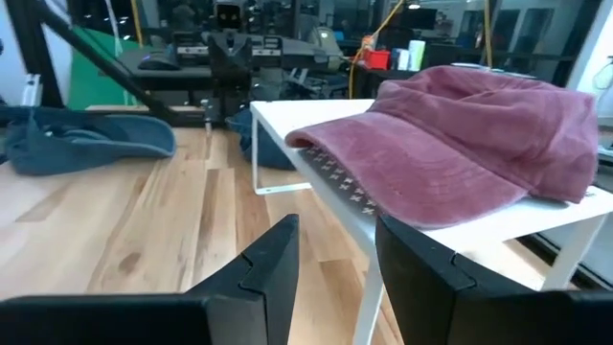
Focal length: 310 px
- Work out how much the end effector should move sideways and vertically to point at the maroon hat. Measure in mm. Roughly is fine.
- Right by 94 mm, up by 5 mm
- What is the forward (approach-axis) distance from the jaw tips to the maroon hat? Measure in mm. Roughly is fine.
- ~104 mm
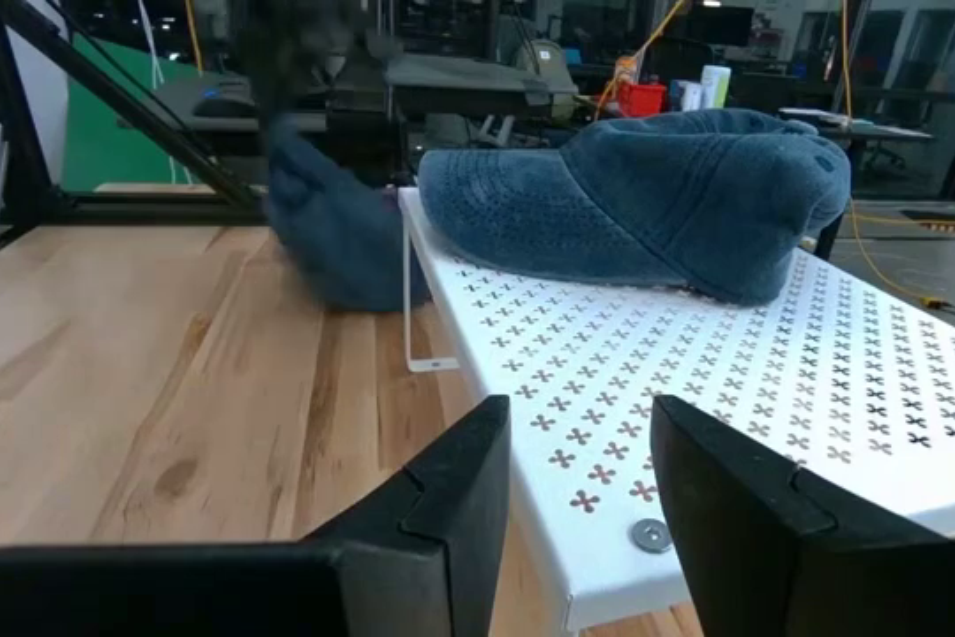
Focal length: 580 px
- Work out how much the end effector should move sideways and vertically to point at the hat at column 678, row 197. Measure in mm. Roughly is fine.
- Right by 53 mm, up by 18 mm
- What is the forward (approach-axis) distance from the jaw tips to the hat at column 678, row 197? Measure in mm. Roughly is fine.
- ~159 mm
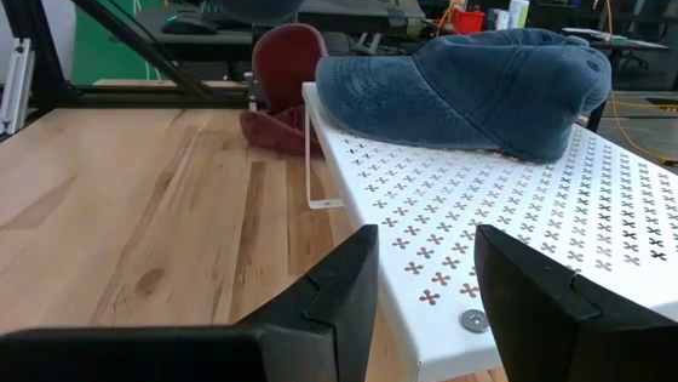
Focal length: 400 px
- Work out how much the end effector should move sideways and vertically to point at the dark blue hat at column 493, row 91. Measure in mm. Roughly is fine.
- Right by 53 mm, up by 16 mm
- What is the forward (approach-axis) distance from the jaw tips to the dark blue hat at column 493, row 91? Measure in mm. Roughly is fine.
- ~159 mm
